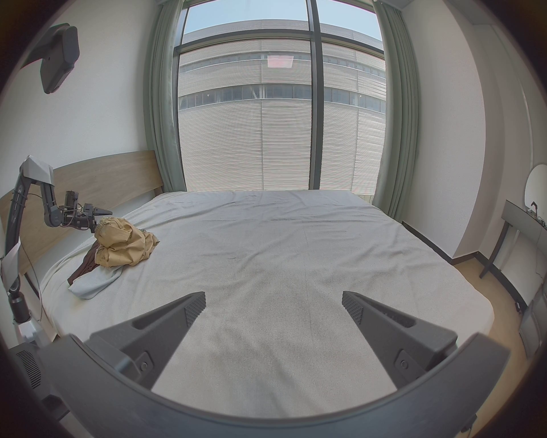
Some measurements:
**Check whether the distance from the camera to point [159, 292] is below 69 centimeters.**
yes

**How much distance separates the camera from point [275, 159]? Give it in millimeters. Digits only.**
1419

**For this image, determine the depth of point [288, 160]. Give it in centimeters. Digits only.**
142.7

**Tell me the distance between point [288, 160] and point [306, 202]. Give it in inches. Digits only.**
24.8

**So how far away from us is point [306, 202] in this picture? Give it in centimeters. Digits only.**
102.2

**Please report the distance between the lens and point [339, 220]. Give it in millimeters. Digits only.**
761

